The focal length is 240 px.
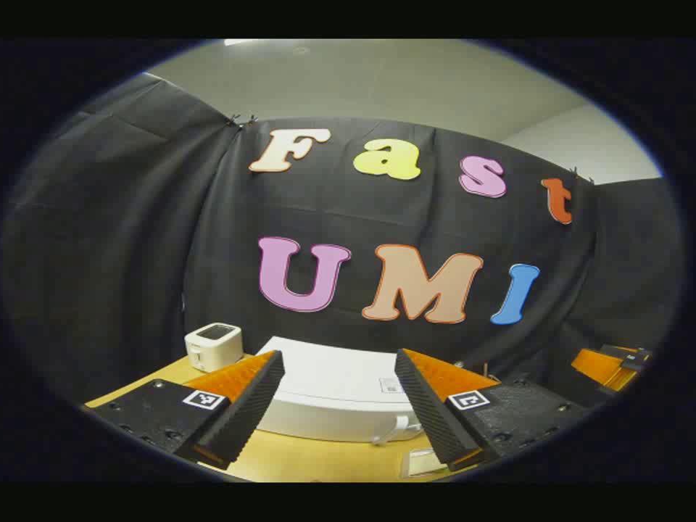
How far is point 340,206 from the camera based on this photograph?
2.578 ft

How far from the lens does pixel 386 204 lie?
0.786 meters

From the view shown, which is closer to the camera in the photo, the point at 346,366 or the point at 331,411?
the point at 331,411

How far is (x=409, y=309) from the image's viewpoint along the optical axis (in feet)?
2.517

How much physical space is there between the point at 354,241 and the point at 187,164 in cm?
73.1

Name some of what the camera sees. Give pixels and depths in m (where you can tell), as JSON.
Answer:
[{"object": "white microwave oven", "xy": [339, 391], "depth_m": 0.370}, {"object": "small white appliance", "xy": [214, 344], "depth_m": 0.573}, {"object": "wooden table", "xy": [311, 460]}]

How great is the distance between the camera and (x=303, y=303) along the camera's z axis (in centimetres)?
77.8

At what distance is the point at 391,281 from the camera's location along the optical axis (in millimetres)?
769

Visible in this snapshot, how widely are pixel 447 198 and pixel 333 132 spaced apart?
1.738 ft

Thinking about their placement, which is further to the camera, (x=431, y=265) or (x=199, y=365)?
(x=431, y=265)

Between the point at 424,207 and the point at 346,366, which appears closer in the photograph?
the point at 346,366

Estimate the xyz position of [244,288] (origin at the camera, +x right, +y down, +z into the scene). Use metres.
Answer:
(-0.376, 0.115, 0.778)

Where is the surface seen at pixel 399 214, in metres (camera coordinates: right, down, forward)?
(0.180, -0.183, 0.785)

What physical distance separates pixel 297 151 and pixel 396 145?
38.2cm

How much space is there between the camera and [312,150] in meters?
0.791

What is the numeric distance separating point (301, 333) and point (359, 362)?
1.064 feet

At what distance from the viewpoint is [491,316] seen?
69.7 centimetres

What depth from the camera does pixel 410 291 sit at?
2.516ft
